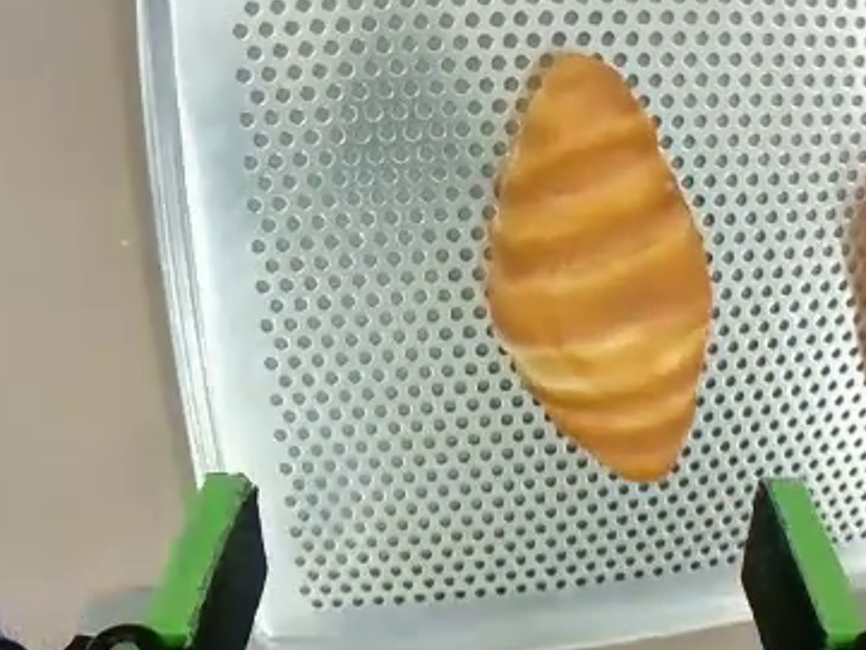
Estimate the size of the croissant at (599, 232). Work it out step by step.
Real size ≈ 13.0 cm
Opposite edges: (599, 63), (599, 461)
Size in the image = 461 - 63 = 398 px
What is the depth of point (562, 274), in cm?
25.3
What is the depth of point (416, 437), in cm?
30.7
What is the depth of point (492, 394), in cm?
30.6
